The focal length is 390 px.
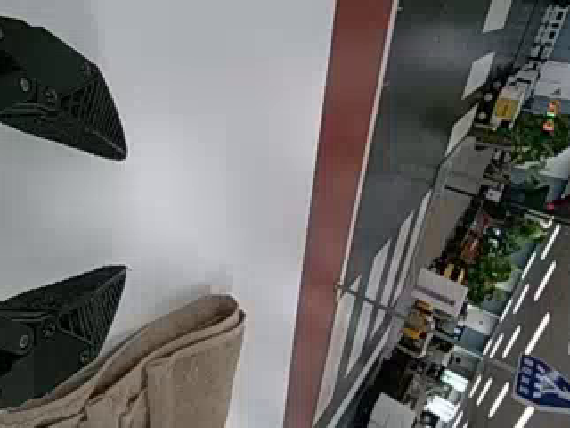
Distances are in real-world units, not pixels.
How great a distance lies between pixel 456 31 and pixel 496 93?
170.64 inches

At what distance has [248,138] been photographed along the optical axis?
1.201 ft

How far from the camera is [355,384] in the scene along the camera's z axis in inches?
267.69

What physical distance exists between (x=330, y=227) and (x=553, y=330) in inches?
271.44

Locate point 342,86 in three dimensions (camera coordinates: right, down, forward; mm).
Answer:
(352, -785, 2394)

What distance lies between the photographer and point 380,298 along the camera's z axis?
19.434 feet

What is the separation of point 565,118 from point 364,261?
6.944 metres

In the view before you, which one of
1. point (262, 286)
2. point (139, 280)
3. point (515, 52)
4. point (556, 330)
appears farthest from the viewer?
point (515, 52)

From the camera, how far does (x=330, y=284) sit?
3586 mm

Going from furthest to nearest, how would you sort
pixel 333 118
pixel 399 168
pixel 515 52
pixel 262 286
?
pixel 515 52
pixel 399 168
pixel 333 118
pixel 262 286

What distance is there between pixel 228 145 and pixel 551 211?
679.0 cm

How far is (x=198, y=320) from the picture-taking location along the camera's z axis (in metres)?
0.388

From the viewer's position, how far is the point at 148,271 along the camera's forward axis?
31.9cm

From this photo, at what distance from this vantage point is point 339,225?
10.561 ft

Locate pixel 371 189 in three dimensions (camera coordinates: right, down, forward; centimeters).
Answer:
(80.2, -22.6, 367.5)

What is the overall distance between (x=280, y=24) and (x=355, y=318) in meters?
4.967

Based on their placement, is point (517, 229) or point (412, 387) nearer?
point (412, 387)

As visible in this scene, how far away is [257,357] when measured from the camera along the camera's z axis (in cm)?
57.5

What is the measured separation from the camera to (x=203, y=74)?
291 mm

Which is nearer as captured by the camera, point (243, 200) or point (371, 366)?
point (243, 200)

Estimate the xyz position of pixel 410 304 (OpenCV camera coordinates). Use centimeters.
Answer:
(267.3, 192.9, 842.8)

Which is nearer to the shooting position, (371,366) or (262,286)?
(262,286)

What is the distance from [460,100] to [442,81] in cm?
167.2
